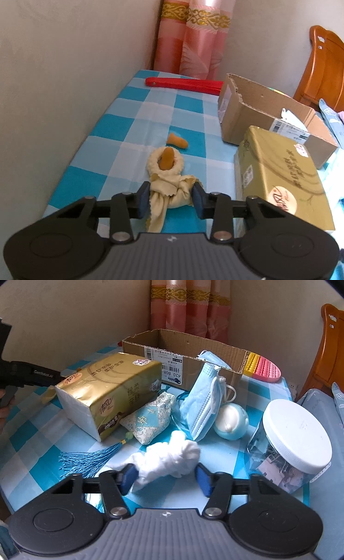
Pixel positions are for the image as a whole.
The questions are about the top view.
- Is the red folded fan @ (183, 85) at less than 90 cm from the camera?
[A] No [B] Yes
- [B] Yes
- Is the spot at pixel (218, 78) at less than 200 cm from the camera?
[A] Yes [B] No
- [A] Yes
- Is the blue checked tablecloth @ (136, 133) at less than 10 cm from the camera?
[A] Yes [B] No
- [B] No
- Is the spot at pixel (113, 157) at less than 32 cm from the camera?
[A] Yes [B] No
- [A] Yes
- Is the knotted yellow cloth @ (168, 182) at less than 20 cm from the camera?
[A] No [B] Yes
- [B] Yes
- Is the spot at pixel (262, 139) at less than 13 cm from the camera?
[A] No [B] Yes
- [A] No
